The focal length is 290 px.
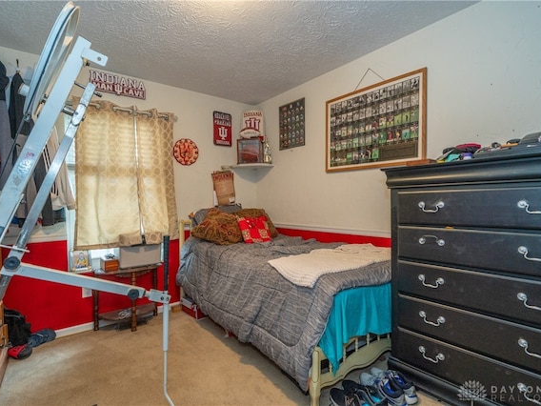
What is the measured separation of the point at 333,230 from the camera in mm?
2904

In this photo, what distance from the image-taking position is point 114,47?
231cm

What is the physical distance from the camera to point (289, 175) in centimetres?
341

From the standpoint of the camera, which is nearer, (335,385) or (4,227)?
(4,227)

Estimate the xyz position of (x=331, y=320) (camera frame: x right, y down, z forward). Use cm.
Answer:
(34, 65, 159)

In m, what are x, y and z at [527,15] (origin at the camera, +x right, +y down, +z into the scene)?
(1.54, -1.13, 1.79)

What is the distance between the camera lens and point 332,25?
2.11 meters

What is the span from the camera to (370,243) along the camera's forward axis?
2.57m

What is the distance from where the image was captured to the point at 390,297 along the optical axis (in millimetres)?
1890

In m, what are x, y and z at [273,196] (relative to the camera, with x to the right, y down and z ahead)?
(0.04, -0.08, 3.63)

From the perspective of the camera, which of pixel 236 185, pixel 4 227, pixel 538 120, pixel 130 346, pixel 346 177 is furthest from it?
pixel 236 185

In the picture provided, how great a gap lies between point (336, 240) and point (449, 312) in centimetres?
134

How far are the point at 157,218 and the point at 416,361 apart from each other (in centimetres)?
251

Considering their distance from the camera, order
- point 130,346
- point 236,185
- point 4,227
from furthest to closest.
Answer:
point 236,185, point 130,346, point 4,227

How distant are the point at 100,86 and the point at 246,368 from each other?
280cm

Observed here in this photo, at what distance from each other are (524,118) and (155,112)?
9.88 ft

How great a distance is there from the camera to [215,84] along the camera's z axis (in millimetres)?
3116

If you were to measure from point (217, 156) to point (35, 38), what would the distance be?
6.38ft

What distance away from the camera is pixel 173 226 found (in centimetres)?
306

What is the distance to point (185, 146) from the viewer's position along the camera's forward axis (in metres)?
3.25

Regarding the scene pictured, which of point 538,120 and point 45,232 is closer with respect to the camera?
point 538,120

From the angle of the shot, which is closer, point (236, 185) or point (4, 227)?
point (4, 227)

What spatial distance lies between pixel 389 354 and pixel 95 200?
282cm
